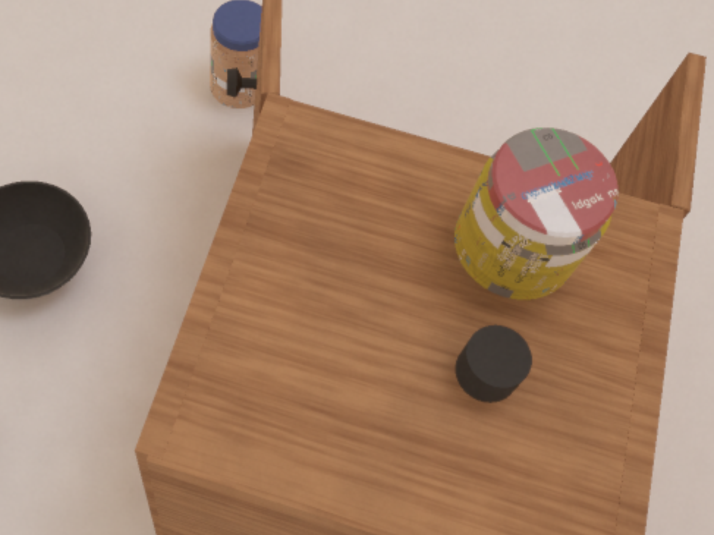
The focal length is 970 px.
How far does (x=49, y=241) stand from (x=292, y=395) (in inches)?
17.50

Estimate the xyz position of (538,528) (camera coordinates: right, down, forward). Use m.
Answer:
(0.109, 0.158, 0.609)

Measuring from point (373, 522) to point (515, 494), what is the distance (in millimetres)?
91

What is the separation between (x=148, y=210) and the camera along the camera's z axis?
0.994 m

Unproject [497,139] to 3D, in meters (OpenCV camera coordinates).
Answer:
(0.154, -0.141, 1.090)

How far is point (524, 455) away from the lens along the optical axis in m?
0.627

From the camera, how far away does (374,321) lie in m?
0.651

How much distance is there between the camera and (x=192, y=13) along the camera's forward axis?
1.109 metres

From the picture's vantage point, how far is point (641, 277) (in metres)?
0.694

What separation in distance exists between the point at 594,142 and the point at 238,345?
0.613 metres

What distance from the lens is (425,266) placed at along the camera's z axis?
2.213ft

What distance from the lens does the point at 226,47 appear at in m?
0.968

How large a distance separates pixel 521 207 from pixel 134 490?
1.551 ft

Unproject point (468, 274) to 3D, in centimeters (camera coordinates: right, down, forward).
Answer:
(7.5, 0.5, 67.6)

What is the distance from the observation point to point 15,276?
3.077 ft

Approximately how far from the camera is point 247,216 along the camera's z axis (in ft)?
2.202
